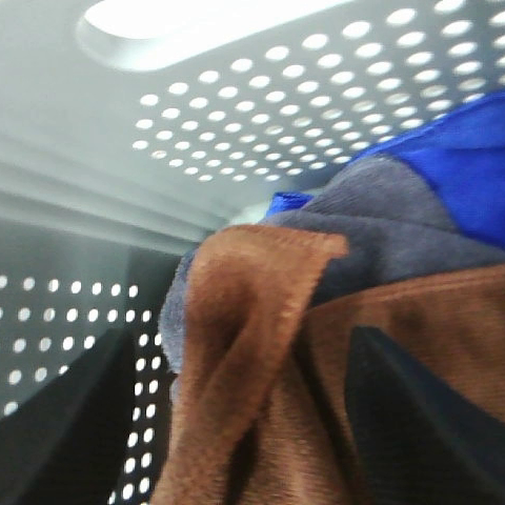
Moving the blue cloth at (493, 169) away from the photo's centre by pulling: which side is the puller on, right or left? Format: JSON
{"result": "right"}
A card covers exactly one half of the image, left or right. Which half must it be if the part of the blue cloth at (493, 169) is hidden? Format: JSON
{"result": "right"}
